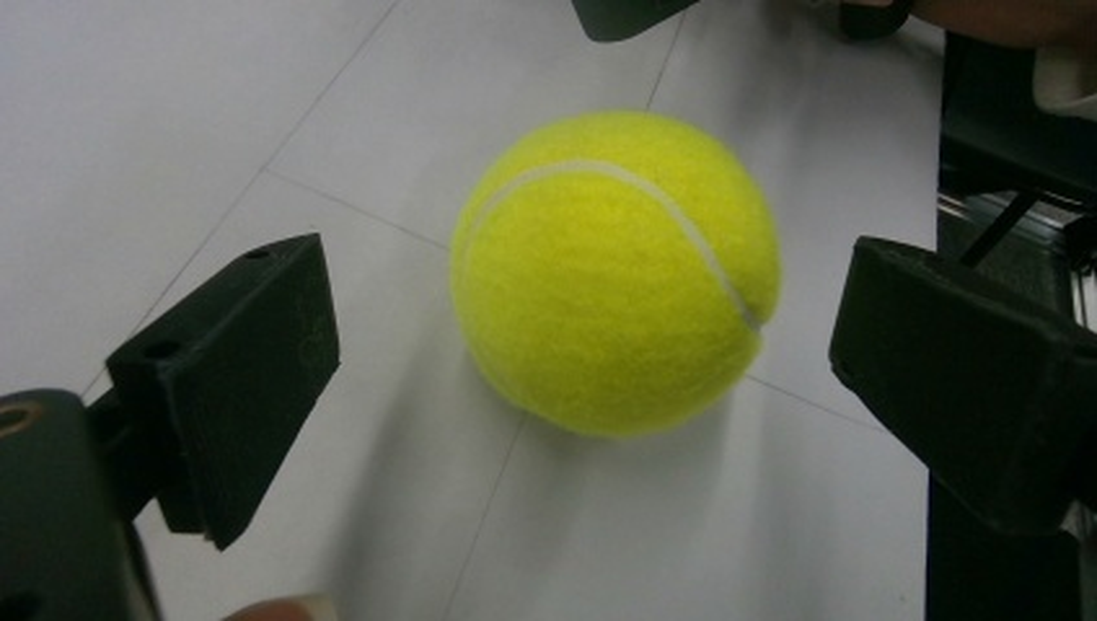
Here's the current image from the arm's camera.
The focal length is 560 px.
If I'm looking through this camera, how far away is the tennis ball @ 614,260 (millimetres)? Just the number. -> 91
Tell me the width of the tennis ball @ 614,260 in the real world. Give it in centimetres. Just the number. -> 6
